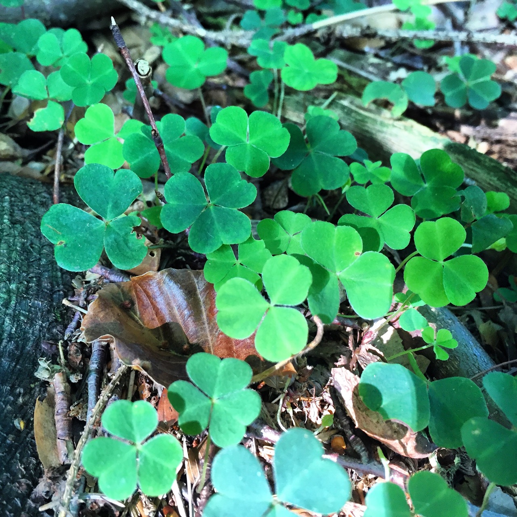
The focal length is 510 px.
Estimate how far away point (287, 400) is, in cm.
18.5
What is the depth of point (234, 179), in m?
0.195
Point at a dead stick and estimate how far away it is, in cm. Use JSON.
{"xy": [142, 94], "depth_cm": 19.1}
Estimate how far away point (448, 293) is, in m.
0.185
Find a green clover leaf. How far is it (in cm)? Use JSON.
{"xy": [276, 318], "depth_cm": 16.8}
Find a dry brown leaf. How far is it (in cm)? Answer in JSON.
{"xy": [162, 323], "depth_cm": 18.9}
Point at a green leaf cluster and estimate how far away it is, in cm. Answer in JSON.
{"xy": [92, 229], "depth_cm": 18.7}
